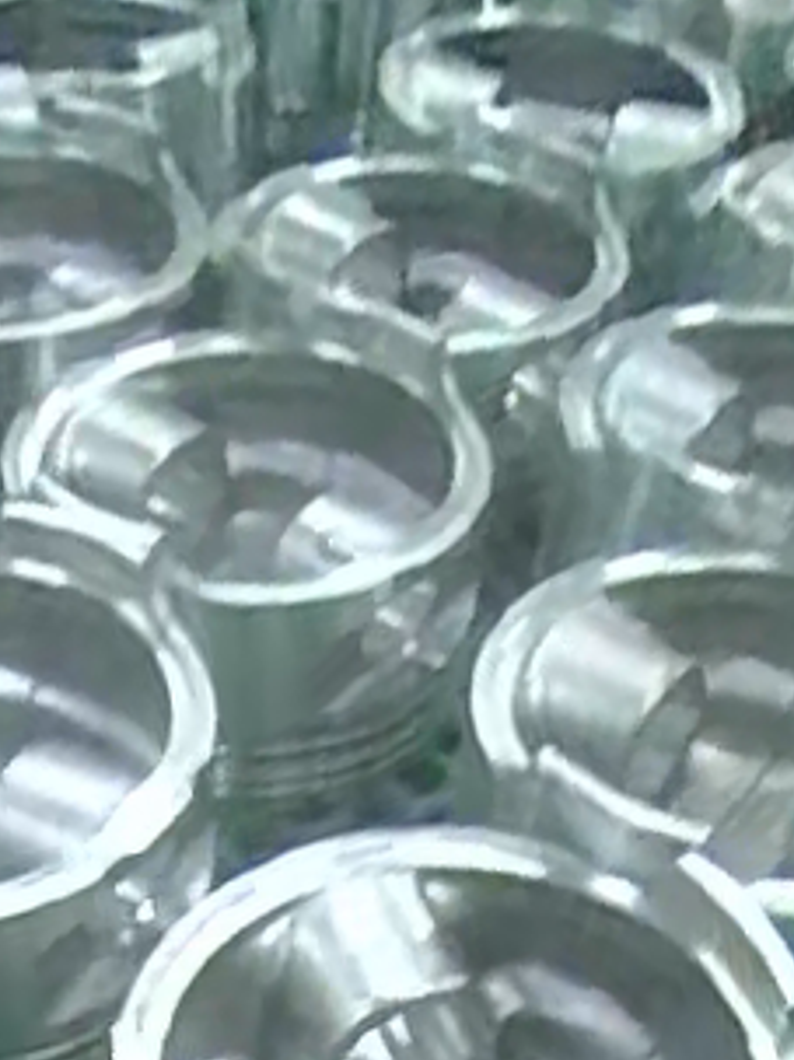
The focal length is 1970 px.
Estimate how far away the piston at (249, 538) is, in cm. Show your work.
Endpoints: (3, 481), (492, 481)
Real span ≈ 8.3 cm
Span in pixels = 492 - 3 = 489 px
Distance = focal length * real span / span in pixels = 1970 * 8.3 / 489 = 33.4 cm
